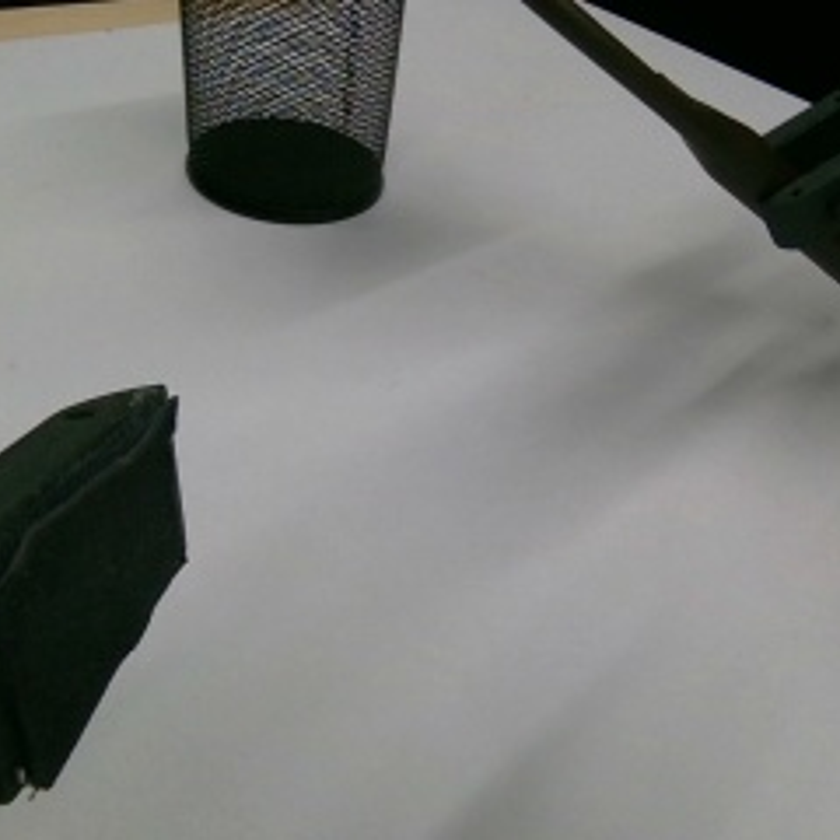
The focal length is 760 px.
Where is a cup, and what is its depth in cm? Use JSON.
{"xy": [288, 61], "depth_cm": 26.0}
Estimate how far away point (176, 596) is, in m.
0.179
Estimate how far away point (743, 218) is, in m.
0.392
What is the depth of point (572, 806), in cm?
16.3
